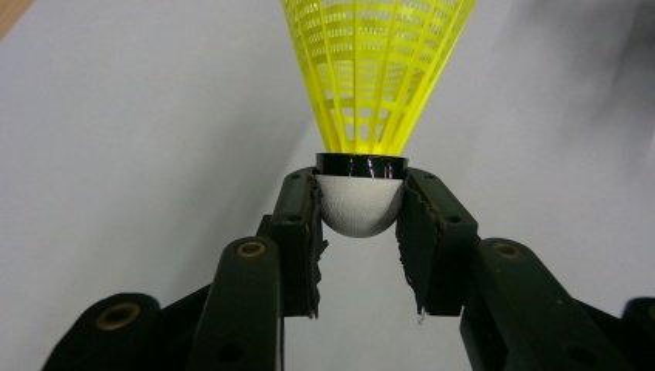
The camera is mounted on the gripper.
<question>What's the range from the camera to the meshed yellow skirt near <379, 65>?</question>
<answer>~0.085 meters</answer>
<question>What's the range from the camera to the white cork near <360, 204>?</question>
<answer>~0.095 meters</answer>
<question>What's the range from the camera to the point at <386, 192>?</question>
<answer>~0.094 meters</answer>
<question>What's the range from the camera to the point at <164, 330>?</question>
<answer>~0.062 meters</answer>
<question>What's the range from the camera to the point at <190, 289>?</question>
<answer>~0.199 meters</answer>
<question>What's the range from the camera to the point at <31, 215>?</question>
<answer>~0.202 meters</answer>
